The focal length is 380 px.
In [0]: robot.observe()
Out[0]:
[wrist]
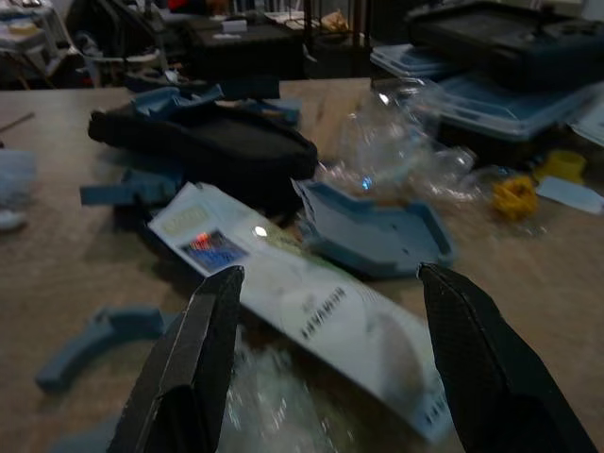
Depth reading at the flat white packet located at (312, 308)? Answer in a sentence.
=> Seen from the camera, the flat white packet located at (312, 308) lies at a depth of 14.3 centimetres.
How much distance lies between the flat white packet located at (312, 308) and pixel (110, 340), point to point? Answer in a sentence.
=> The Euclidean distance from the flat white packet located at (312, 308) to pixel (110, 340) measures 9.0 centimetres.
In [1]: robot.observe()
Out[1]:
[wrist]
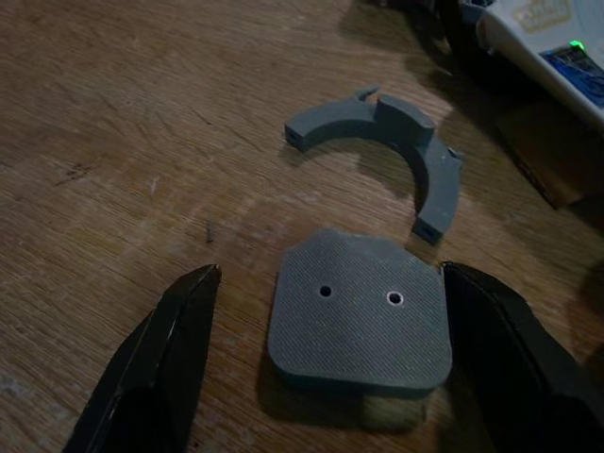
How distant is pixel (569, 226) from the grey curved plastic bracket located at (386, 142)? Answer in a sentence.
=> The direct distance between the grey curved plastic bracket located at (386, 142) and pixel (569, 226) works out to 6.3 centimetres.
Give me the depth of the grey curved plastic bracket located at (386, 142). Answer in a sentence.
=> Seen from the camera, the grey curved plastic bracket located at (386, 142) lies at a depth of 13.6 centimetres.
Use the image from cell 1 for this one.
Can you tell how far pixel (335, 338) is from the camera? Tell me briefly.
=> The depth of pixel (335, 338) is 8.4 centimetres.
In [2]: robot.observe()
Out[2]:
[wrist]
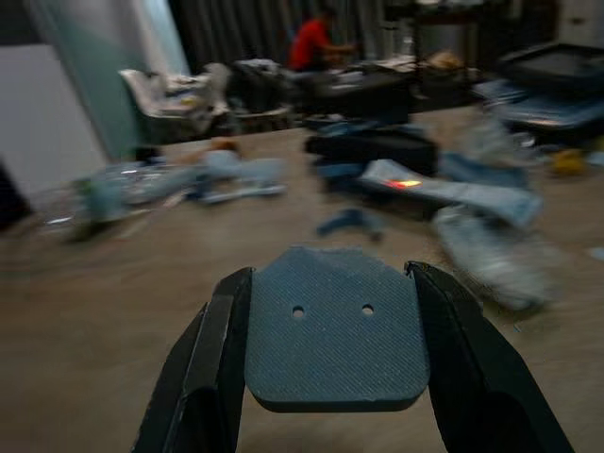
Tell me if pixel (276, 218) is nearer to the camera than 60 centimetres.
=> yes
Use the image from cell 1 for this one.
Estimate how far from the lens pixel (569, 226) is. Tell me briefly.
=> The camera's distance to pixel (569, 226) comes out to 11.6 centimetres.
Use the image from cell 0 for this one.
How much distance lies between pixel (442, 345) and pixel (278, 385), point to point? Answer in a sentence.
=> The vector from pixel (442, 345) to pixel (278, 385) has a length of 7.5 centimetres.
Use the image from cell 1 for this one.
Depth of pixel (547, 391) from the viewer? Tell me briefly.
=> Pixel (547, 391) lies at roughly 6.8 centimetres from the camera.
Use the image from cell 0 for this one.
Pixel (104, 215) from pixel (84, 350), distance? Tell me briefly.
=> Pixel (104, 215) and pixel (84, 350) sit about 11.4 centimetres from each other.
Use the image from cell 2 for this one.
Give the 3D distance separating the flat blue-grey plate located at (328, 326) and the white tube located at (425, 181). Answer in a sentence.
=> The real-world distance between the flat blue-grey plate located at (328, 326) and the white tube located at (425, 181) is approximately 31.4 centimetres.
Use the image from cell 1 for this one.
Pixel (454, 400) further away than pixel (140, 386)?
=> yes
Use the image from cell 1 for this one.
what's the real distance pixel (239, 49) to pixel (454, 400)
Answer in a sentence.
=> A straight line from pixel (239, 49) to pixel (454, 400) would be 15.5 centimetres long.
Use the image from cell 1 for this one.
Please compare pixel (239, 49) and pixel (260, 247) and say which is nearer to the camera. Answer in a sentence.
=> Between pixel (239, 49) and pixel (260, 247), the one more in the foreground is pixel (260, 247).
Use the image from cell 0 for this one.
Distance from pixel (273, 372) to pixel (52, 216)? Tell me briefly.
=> Going straight from pixel (52, 216) to pixel (273, 372) covers 19.4 centimetres.
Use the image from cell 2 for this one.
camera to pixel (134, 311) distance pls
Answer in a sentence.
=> From where the picture was taken, pixel (134, 311) is about 32.7 centimetres away.
